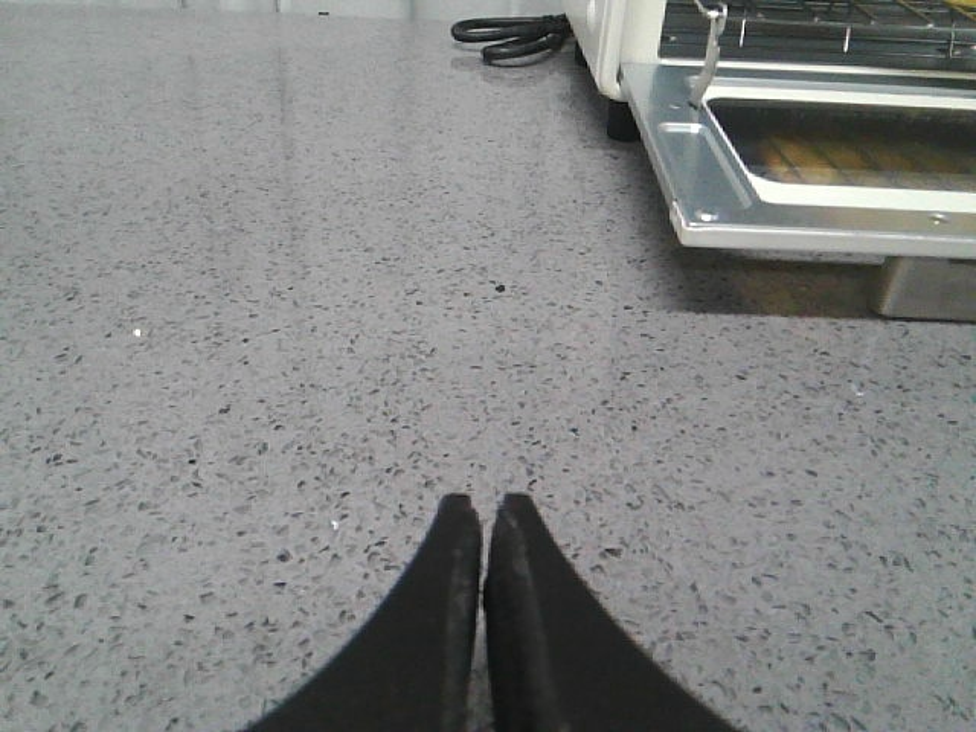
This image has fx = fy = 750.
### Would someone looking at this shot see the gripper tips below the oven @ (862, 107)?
yes

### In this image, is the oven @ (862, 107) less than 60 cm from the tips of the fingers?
yes

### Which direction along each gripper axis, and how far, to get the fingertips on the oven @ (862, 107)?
right: 17.0 cm, up: 4.9 cm, forward: 25.2 cm

